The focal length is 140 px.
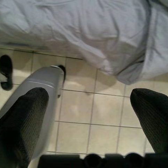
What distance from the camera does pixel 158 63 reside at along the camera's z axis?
0.384 metres

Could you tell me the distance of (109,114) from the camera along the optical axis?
0.824 m

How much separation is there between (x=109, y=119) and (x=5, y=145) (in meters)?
0.812

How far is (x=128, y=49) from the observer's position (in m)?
0.418

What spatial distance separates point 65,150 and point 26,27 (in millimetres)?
720

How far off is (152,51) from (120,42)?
3.49 inches

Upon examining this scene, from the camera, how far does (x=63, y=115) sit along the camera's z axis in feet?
2.612

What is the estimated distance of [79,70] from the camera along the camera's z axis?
77.4cm

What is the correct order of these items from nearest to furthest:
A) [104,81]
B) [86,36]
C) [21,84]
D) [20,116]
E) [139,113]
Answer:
[20,116] < [139,113] < [21,84] < [86,36] < [104,81]

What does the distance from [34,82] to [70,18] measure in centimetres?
20.4

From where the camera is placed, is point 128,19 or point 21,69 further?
point 21,69

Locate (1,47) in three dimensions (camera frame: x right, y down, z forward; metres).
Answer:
(-0.415, -0.186, 0.692)

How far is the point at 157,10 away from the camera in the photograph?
0.339 metres

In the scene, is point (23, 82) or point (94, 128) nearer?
point (23, 82)

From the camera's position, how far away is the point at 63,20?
1.159 ft

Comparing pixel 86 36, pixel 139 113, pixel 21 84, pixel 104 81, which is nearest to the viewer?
pixel 139 113

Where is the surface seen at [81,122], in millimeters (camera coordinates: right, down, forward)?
(-17, 221, 814)

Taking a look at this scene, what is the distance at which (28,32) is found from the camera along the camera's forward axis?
0.361 meters

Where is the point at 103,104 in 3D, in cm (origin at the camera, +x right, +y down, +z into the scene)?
(10.9, 12.1, 81.2)

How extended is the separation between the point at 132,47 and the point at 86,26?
0.491 ft

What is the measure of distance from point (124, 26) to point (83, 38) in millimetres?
116

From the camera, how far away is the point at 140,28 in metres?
0.373

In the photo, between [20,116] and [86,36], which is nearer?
[20,116]
